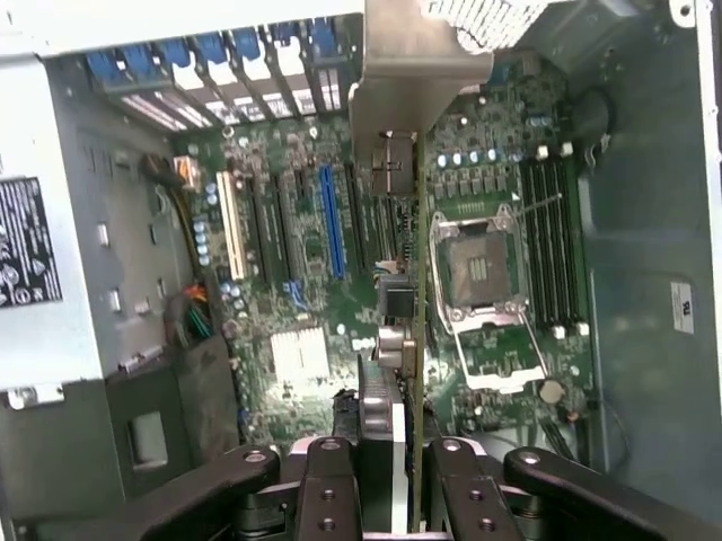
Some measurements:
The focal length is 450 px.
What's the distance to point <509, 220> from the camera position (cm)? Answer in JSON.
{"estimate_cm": 36.7}
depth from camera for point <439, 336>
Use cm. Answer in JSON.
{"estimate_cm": 37.6}
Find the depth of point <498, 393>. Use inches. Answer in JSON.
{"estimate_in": 15.0}
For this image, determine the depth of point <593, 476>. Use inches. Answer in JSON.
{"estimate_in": 3.6}
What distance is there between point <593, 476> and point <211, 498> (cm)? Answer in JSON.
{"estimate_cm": 7.8}
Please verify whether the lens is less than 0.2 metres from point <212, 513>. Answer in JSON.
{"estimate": true}
